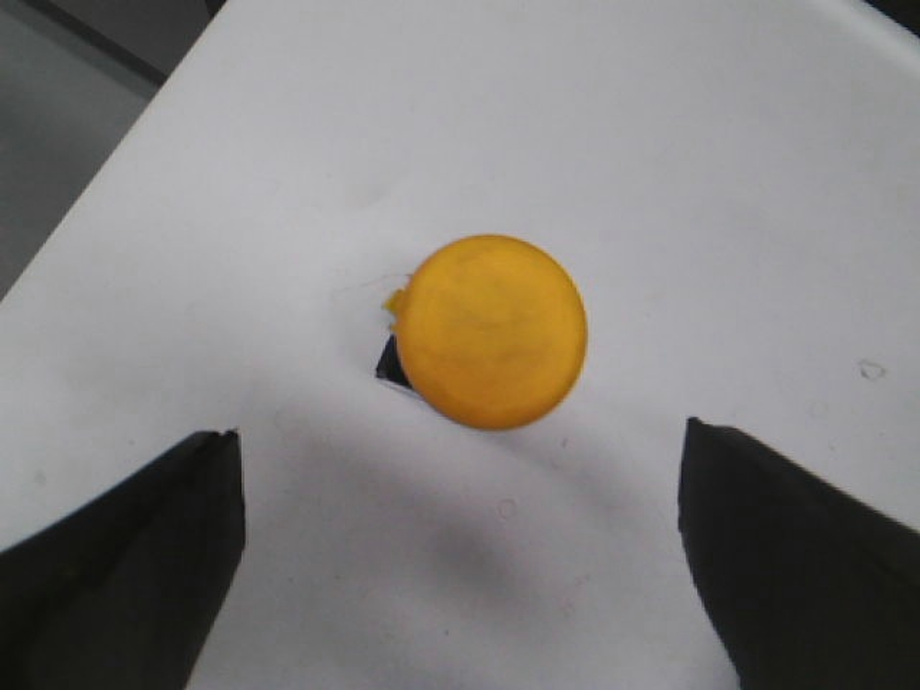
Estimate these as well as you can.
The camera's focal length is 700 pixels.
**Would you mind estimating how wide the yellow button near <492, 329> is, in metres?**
0.039 m wide.

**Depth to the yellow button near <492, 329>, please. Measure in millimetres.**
Close to 139 mm.

